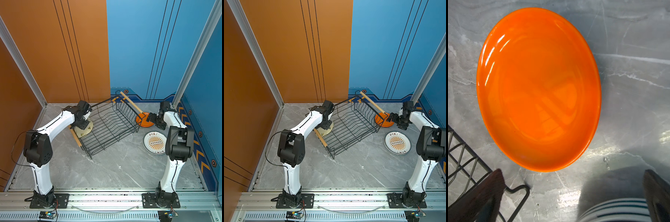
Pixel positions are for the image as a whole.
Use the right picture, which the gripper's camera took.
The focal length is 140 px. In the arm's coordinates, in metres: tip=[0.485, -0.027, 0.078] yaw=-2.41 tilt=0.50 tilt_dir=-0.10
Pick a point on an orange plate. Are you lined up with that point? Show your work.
Orange plate: pixel (538, 90)
Spot straight below the gripper: (584, 156)
Gap right in the picture ≈ -0.057 m
Gap up in the picture ≈ 0.053 m
Picture right, in the arm's axes = (cos(yaw), sin(yaw)) = (cos(-2.41), sin(-2.41)) = (-0.744, -0.668)
Picture up, in the arm's axes = (-sin(yaw), cos(yaw)) = (0.668, -0.744)
Move = gap right × picture right + gap up × picture up = -0.057 × (-0.744, -0.668) + 0.053 × (0.668, -0.744) = (0.078, -0.001) m
Goal = tip + move = (0.485, -0.027) + (0.078, -0.001) = (0.563, -0.028) m
Length of the move = √(0.078² + (-0.001)²) = 0.078 m
Lined up (within 0.02 m)? 0.078 ≥ 0.02, so no
